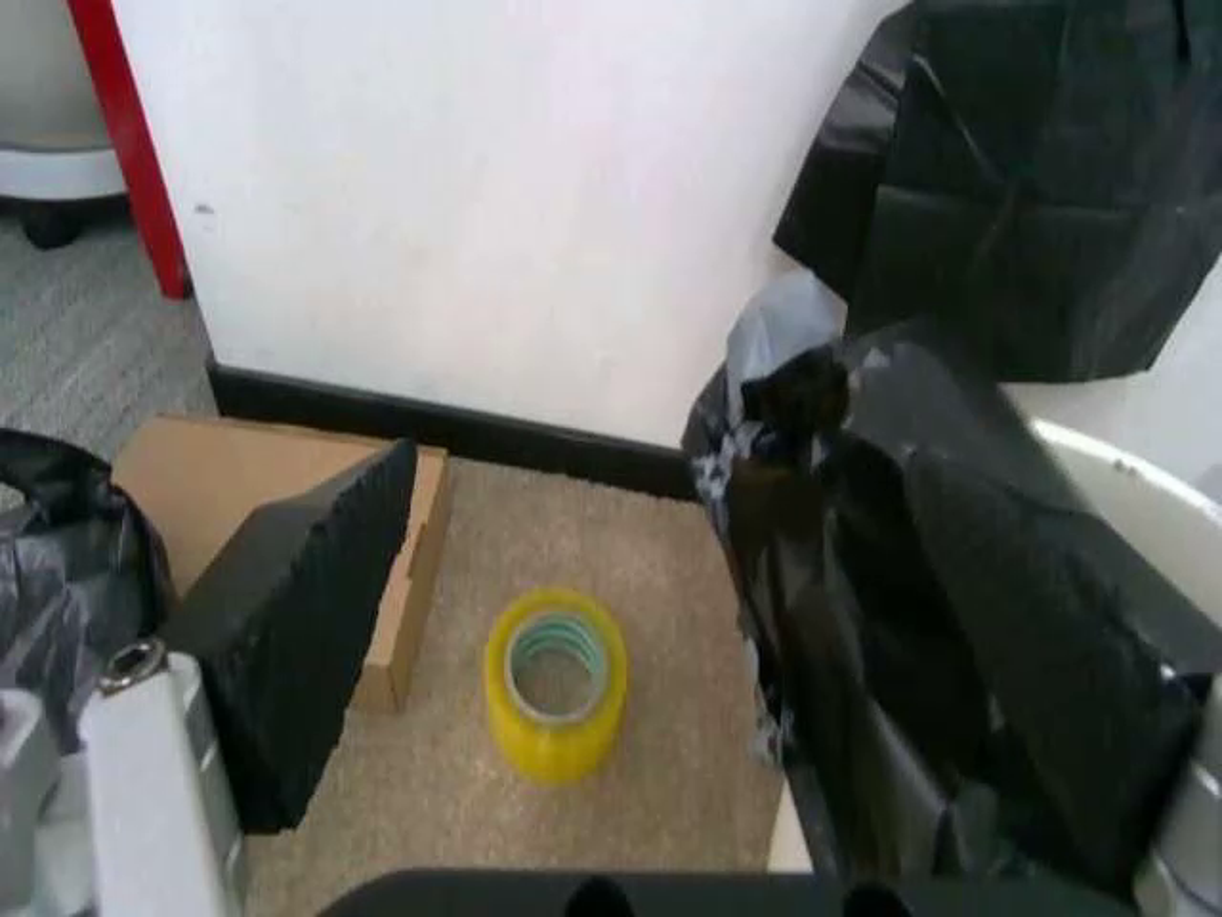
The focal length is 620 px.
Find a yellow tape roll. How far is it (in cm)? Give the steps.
Position in the image: (554, 749)
Edges: (485, 685), (627, 685)
Size in pixels = 627 - 485 = 142 px
Real size ≈ 11.8 cm
Distance from the camera = focal length × real size / size in pixels = 620 × 11.8 / 142 = 51.5 cm
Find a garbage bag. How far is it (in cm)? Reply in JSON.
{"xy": [86, 587], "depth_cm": 41.5}
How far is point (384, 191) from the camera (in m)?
0.562
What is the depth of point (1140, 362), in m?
0.538
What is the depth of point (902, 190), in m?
0.445
